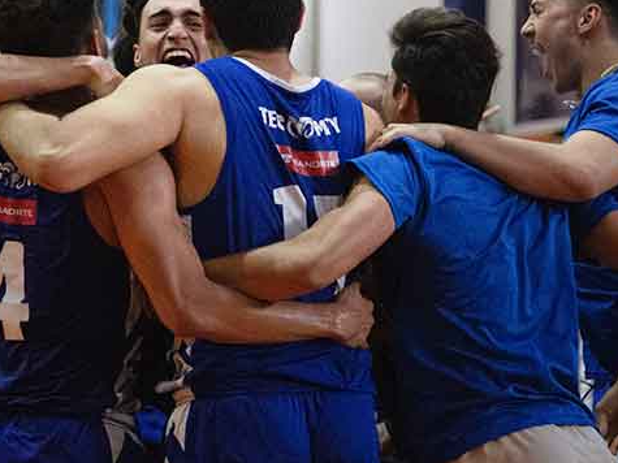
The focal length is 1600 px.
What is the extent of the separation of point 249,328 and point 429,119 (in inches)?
25.8

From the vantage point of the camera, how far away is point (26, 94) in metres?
3.33

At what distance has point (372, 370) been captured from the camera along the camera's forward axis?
11.9 ft

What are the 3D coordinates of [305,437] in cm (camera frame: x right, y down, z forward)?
(-1, 42, 326)

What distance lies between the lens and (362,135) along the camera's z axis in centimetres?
348

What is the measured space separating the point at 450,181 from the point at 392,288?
0.89 feet

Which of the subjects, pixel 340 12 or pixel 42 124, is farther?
pixel 340 12

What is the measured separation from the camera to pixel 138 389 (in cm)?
361

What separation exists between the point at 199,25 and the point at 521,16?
12.5 m

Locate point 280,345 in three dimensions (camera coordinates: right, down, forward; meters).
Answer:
(-0.06, 0.23, 3.29)

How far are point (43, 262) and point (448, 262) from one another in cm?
86

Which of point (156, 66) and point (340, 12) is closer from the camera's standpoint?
point (156, 66)

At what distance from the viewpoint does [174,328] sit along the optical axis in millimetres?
3222

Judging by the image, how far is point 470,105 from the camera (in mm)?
3521

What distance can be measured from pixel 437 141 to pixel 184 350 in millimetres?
691

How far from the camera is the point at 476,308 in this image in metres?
3.34

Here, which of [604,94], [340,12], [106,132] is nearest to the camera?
[106,132]

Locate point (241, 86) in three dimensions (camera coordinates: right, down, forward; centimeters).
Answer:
(-14, -30, 329)

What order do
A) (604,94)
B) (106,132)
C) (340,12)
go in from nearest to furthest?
(106,132), (604,94), (340,12)

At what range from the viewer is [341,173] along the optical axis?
11.1 feet

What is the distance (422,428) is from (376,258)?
1.24ft

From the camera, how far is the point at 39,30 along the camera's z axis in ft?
11.1
